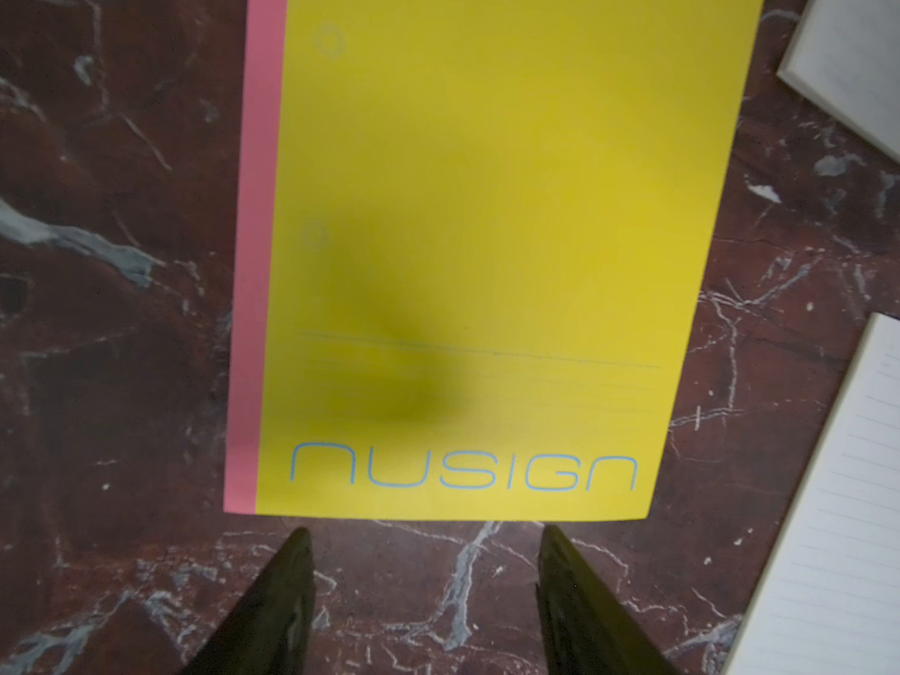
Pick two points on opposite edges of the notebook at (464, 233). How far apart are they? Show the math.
Physical span ≈ 15.4 cm
Edges: (237, 224), (708, 244)
Span in pixels = √((708 − 237)² + (244 − 224)²) = 471 px
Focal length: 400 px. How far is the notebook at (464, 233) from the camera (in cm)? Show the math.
Distance from the camera = focal length × physical span ÷ span in pixels = 400 × 15.4 ÷ 471 = 13.1 cm
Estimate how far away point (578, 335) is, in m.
0.138
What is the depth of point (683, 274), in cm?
13.9
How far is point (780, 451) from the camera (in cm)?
16.1
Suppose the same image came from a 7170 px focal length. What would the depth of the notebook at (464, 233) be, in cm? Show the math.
Distance from the camera = focal length × physical span ÷ span in pixels = 7170 × 15.4 ÷ 471 = 234.4 cm
